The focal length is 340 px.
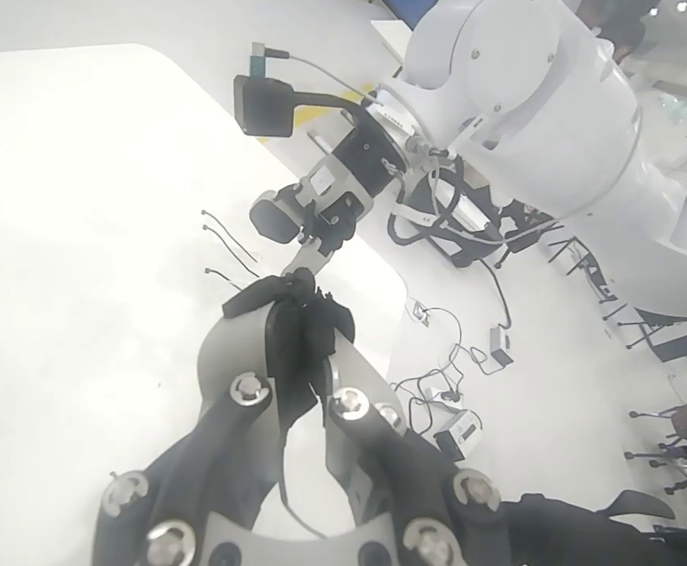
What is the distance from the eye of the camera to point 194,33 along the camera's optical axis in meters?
2.069

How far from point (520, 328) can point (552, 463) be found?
1038 mm

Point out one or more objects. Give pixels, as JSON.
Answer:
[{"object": "thin black strand", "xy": [288, 500]}]

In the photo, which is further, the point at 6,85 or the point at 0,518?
the point at 6,85

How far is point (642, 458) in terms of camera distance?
2.759m

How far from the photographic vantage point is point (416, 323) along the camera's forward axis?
1.972m

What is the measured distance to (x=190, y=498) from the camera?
60 mm

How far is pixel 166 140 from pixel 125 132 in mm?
51

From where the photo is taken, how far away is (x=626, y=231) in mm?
347

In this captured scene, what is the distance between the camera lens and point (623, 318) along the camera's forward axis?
14.765 feet

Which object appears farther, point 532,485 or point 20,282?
point 532,485

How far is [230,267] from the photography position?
422mm

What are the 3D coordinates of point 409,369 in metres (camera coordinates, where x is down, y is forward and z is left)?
(0.433, 1.689, -0.303)

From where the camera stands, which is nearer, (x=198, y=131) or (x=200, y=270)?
(x=200, y=270)

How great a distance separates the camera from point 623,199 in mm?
330

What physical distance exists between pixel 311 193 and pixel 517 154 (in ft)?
0.567

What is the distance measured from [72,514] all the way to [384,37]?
2210 mm

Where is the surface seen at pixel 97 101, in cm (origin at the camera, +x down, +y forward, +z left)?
(-22.7, 43.3, 31.6)
